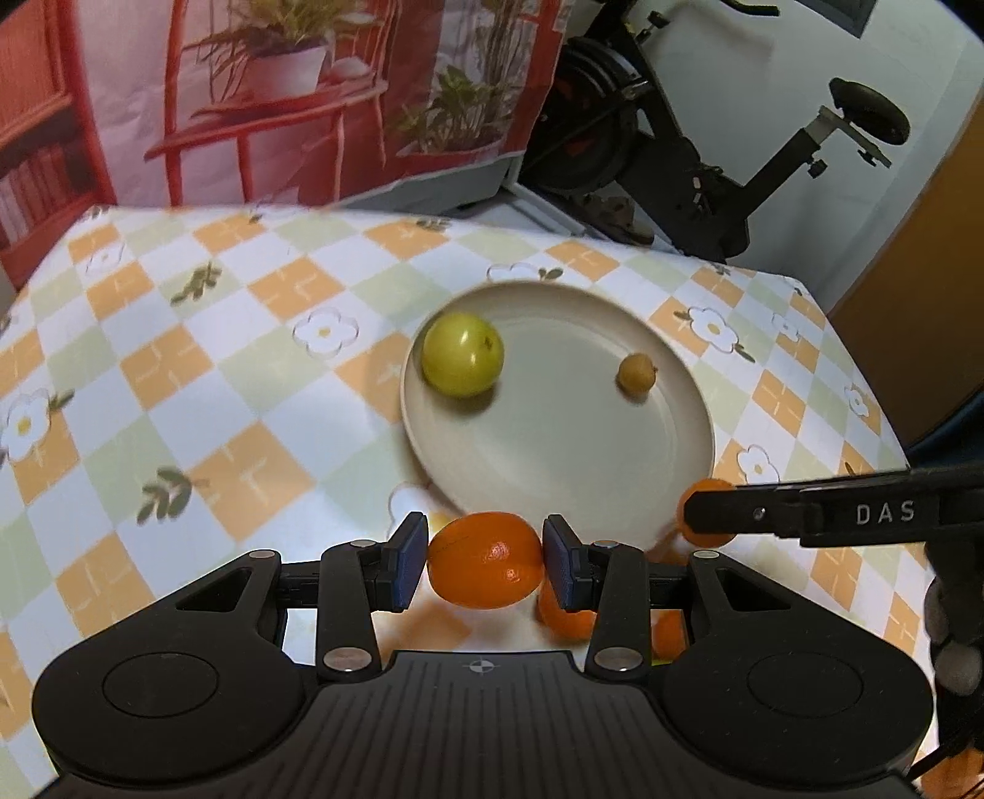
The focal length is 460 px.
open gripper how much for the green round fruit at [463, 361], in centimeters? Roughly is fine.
roughly 5 centimeters

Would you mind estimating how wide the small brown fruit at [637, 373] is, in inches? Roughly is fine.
roughly 1 inch

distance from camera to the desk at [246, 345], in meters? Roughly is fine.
roughly 0.27 meters

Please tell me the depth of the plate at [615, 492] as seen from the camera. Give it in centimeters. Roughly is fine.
roughly 26 centimeters

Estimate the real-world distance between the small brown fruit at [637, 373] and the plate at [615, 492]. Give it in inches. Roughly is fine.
roughly 3 inches

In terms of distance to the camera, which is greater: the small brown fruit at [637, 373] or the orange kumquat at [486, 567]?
the small brown fruit

